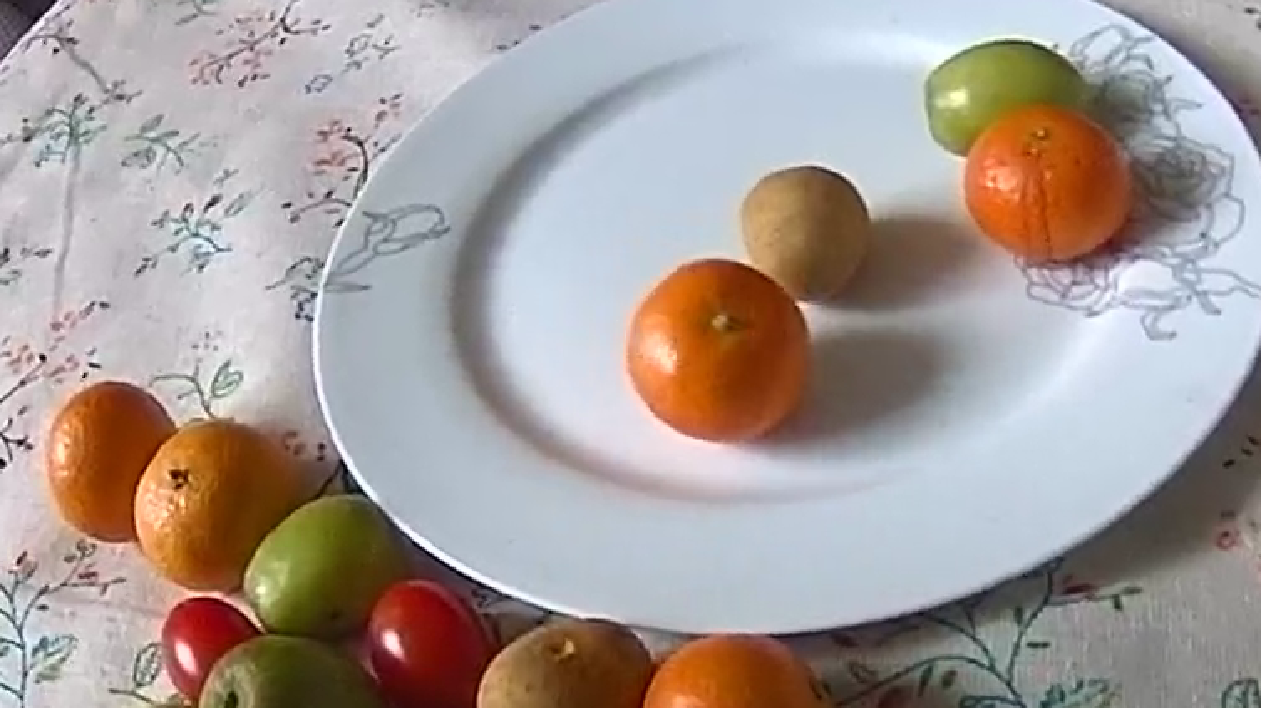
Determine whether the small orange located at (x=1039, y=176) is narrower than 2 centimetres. nope
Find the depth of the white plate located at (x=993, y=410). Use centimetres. The depth is 22.7 centimetres.
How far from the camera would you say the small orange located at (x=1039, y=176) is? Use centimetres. Its depth is about 23.2 centimetres.
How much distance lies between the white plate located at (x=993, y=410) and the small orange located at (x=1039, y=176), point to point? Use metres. That's roughly 0.047 metres.
